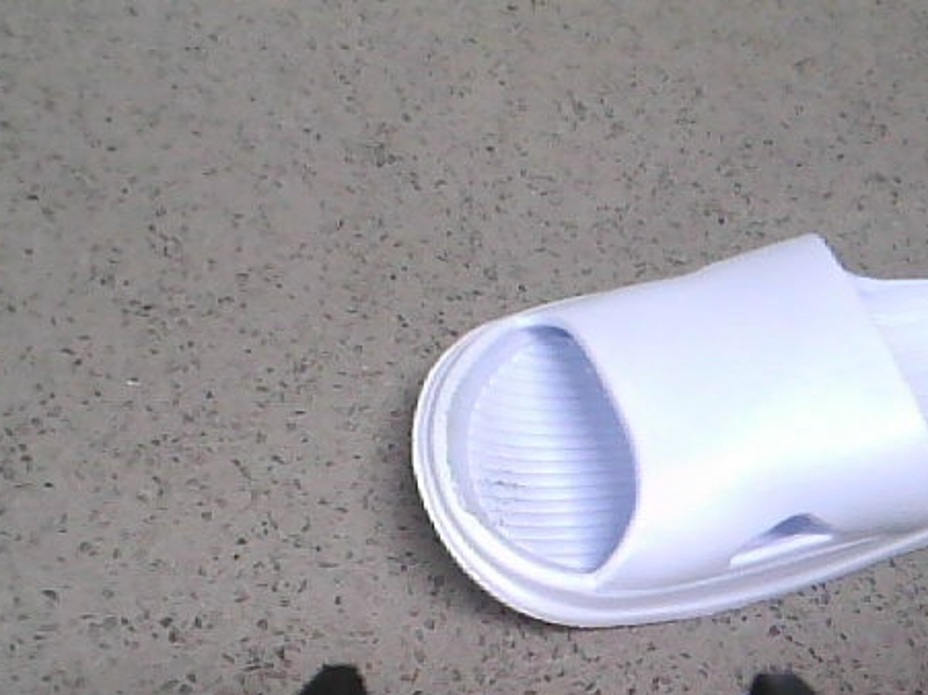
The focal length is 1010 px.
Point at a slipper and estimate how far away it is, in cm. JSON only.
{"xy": [743, 430], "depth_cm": 24.6}
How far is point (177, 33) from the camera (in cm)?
33.0
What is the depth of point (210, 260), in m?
0.290
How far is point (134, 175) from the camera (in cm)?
29.7
